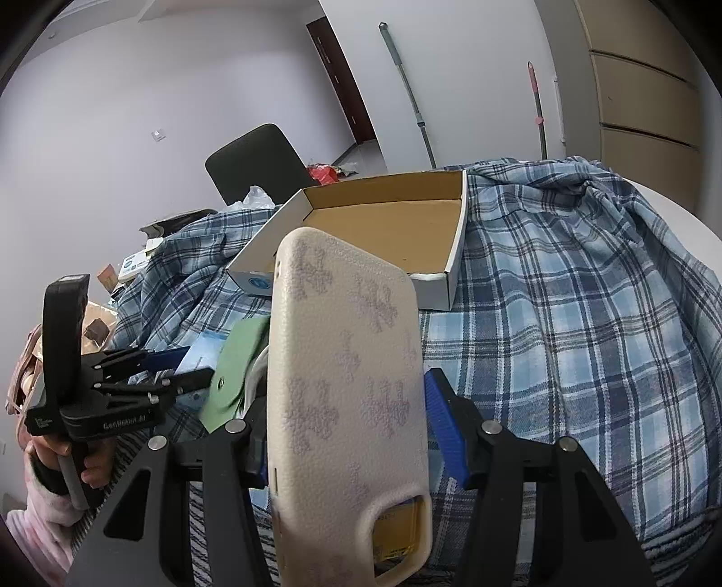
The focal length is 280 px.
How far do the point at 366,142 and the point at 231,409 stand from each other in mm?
4270

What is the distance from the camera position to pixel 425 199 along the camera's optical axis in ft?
1.082

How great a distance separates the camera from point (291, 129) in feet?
8.141

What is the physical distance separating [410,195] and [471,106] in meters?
1.068

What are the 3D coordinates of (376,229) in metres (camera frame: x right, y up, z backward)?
(0.020, 0.084, -0.318)

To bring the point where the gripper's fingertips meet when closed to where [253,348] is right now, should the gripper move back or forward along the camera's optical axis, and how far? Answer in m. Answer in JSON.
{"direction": "forward", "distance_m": 0.066}

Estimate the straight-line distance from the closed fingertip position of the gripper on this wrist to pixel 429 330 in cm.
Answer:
8.9

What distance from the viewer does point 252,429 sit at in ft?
0.252

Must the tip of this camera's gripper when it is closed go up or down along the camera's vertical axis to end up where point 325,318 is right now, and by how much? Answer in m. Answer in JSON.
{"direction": "up", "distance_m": 0.031}

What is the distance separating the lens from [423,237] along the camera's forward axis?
0.280m

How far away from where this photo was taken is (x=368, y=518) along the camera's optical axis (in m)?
0.067

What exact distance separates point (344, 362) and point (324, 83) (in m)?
4.154

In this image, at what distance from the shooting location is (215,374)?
20.3 cm

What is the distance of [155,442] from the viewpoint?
5.8 cm

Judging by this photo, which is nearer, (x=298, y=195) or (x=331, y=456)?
(x=331, y=456)

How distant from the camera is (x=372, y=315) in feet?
0.326

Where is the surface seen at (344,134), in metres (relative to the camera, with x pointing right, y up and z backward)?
(-0.209, 2.382, -3.453)

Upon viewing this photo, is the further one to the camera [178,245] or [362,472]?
[178,245]

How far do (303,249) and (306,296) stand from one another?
1.6cm

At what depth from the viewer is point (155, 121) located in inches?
45.97

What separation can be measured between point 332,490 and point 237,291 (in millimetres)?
324

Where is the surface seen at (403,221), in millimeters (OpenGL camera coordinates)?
(52, 94, -313)

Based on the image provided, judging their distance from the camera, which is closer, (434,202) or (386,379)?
(386,379)

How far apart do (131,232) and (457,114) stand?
6.139 ft

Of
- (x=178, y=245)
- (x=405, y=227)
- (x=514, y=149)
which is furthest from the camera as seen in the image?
(x=514, y=149)

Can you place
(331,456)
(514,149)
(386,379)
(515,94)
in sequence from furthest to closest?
(514,149)
(515,94)
(386,379)
(331,456)

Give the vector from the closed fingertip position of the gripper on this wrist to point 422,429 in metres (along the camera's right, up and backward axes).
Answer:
(0.023, -0.013, 0.033)
